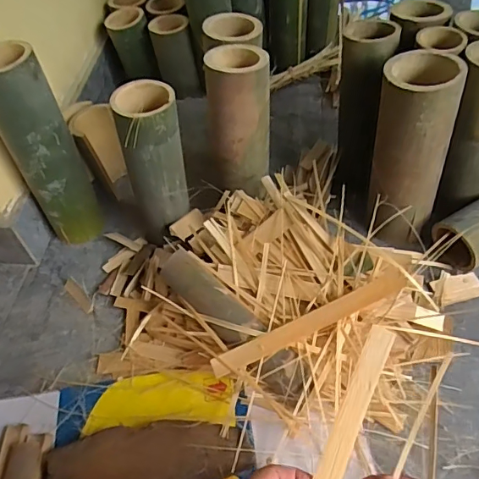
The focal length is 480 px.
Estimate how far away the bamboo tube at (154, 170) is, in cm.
73.3
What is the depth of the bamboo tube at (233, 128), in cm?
74.5
